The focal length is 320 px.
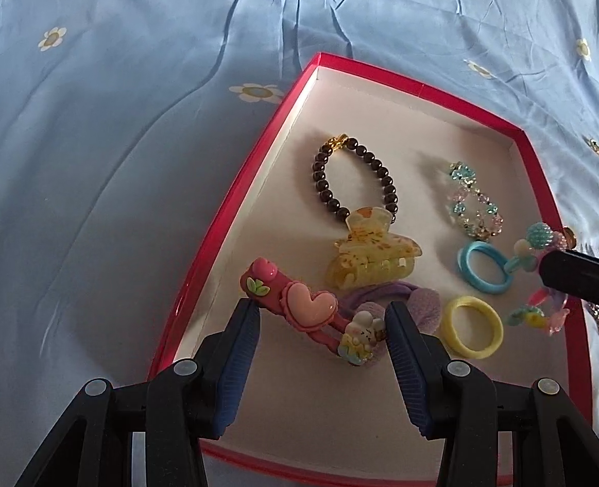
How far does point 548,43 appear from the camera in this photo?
1.140ft

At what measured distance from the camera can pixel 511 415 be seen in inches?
2.30

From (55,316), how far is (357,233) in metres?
0.156

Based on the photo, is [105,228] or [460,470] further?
[105,228]

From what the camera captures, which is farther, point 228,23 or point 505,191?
point 228,23

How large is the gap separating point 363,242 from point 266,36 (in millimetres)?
291

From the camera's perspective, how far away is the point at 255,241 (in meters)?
0.161

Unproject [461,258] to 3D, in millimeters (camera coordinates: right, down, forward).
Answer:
(96, 10, 172)

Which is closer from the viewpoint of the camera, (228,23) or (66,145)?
(66,145)

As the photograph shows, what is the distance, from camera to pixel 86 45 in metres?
0.262

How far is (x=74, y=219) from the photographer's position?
0.478ft

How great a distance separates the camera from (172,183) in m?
0.166

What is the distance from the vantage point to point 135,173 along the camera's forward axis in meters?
0.164

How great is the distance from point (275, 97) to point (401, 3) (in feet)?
0.928

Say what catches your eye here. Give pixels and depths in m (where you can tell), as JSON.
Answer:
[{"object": "crystal bracelet", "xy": [475, 205]}, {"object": "blue ring", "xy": [485, 266]}, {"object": "dark bead bracelet", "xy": [351, 181]}, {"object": "red-rimmed box", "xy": [212, 249], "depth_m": 0.131}, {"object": "purple bow tie", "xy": [424, 308]}, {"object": "yellow ring", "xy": [472, 325]}]

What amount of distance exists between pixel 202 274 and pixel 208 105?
0.474ft

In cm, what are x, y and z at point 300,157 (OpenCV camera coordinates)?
(0.0, -5.5, 19.9)

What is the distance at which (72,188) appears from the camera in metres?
0.159
